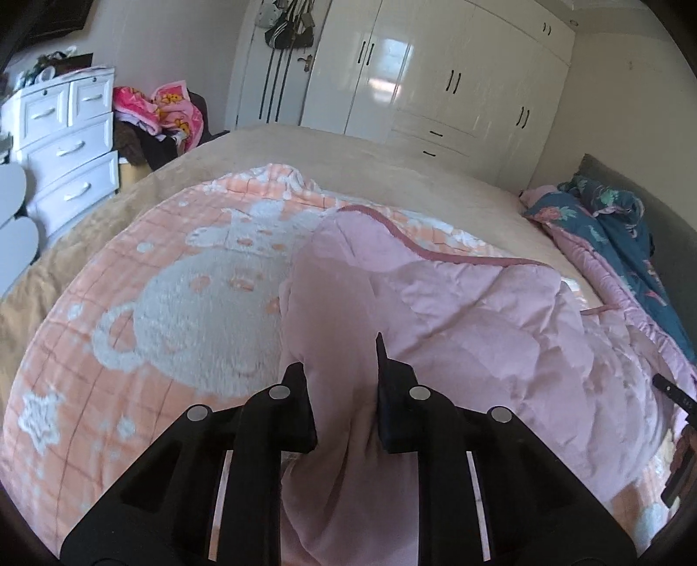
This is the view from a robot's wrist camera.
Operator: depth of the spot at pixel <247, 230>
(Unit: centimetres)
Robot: 36 cm.
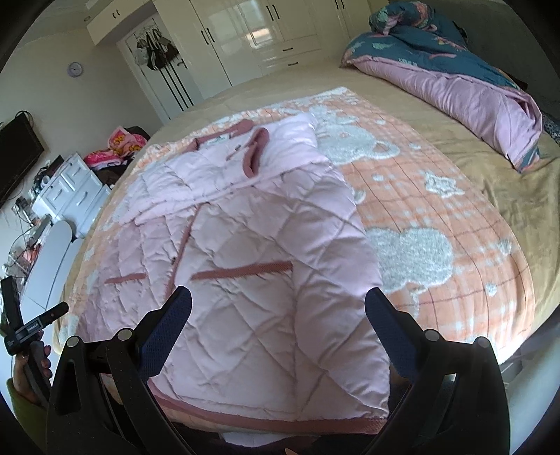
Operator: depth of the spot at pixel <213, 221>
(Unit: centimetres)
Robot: 34 cm.
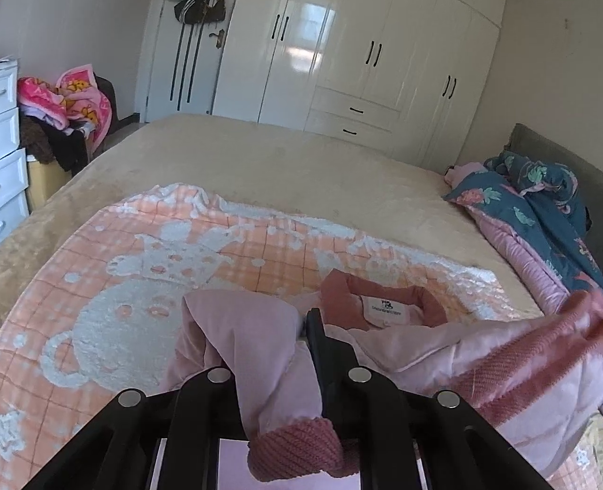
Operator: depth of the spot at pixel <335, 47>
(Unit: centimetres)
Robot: 195 cm.
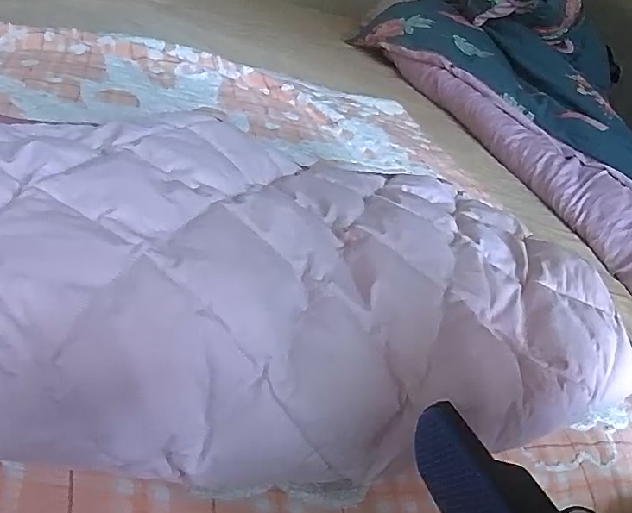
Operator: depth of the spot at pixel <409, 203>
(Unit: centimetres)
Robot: 41 cm.
